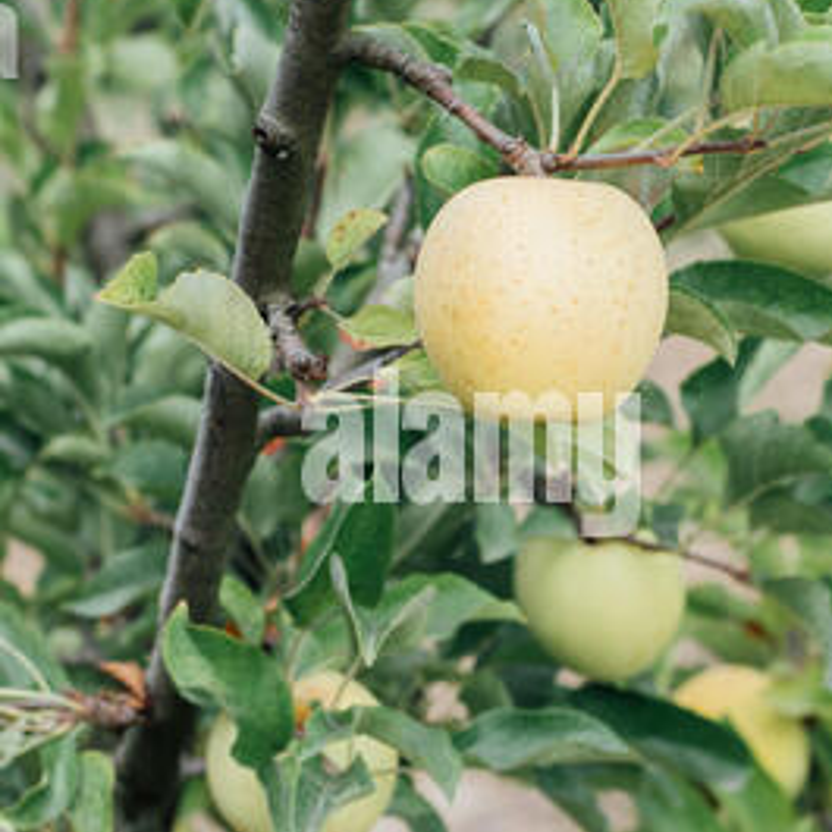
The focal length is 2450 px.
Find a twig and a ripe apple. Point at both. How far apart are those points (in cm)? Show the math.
Twig: pixel (516, 142), depth: about 74.8 cm
Ripe apple: pixel (541, 296), depth: about 71.6 cm
Gap across the image: about 5.0 cm
Depth gap = 74.8 - 71.6 = 3.2 cm
Distance = sqrt(gap across the image^2 + depth gap^2) = sqrt(5.0^2 + 3.2^2) = 5.9 cm
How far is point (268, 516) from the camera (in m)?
1.077
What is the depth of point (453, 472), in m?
0.969
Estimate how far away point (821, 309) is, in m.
0.844
